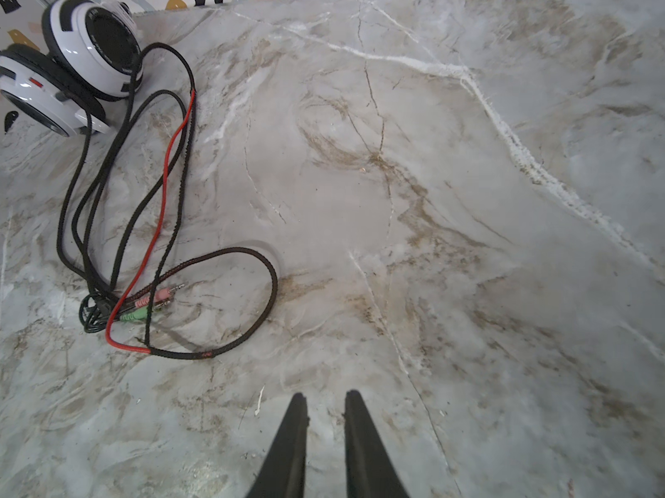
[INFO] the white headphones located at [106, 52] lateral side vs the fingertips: left
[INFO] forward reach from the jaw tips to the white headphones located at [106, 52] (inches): 12.9
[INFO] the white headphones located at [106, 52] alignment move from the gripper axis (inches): left: 9.9 / up: 5.1
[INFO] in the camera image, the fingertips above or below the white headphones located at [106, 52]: below
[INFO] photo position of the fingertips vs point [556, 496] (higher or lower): higher
